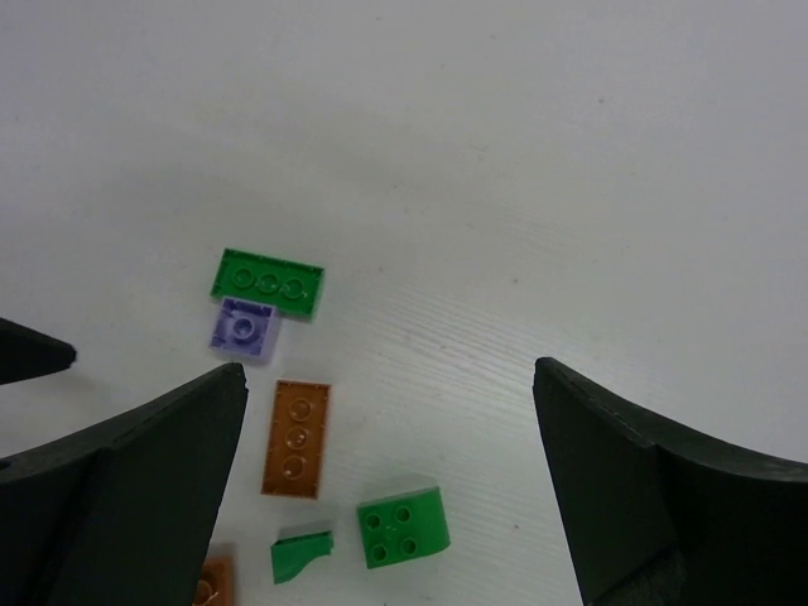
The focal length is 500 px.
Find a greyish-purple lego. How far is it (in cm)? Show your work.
Location: (248, 325)
Endpoints: (217, 321), (276, 335)
Size in the image = sqrt((276 - 217)^2 + (335 - 321)^2) = 61 px
Physical size ≈ 3.5 cm
Depth = focal length * physical size / size in the image = 500 * 3.5 / 61 = 28.7 cm
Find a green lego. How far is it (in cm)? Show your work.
Location: (402, 527)
Endpoints: (363, 536), (445, 519)
Size in the image = sqrt((445 - 363)^2 + (536 - 519)^2) = 84 px
Physical size ≈ 4.6 cm
Depth = focal length * physical size / size in the image = 500 * 4.6 / 84 = 27.4 cm
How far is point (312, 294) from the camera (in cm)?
30.8
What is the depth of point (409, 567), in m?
0.279
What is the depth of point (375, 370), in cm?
30.5
